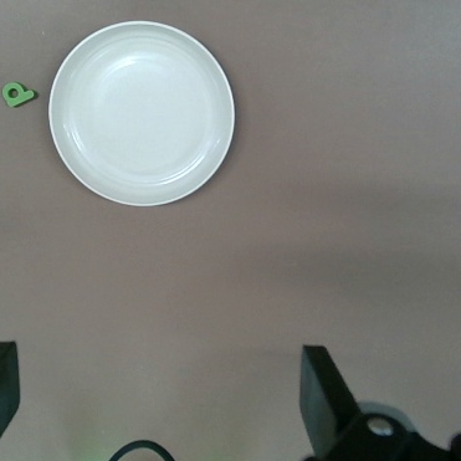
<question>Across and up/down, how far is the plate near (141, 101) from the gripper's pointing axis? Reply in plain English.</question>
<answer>In gripper coordinates, pointing the fingers straight at the plate near (141, 101) calls for a shift of 4.6cm to the left and 10.4cm up.</answer>
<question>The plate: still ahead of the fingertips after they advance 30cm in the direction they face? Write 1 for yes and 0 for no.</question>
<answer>1</answer>
